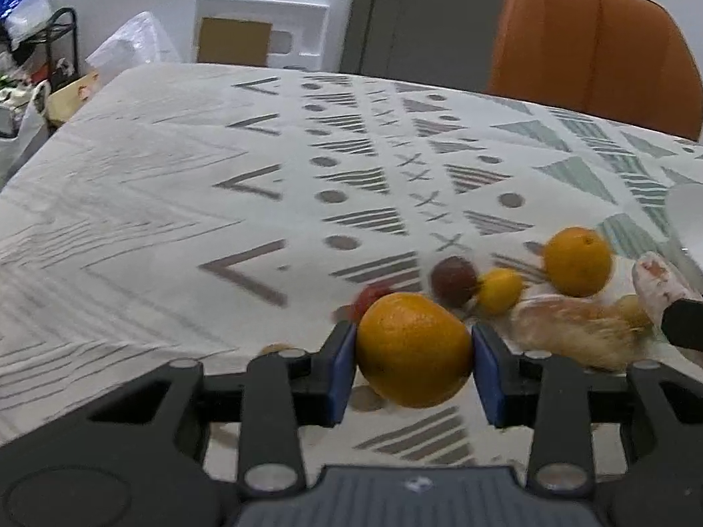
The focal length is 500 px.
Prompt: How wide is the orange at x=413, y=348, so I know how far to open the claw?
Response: 3.5 centimeters.

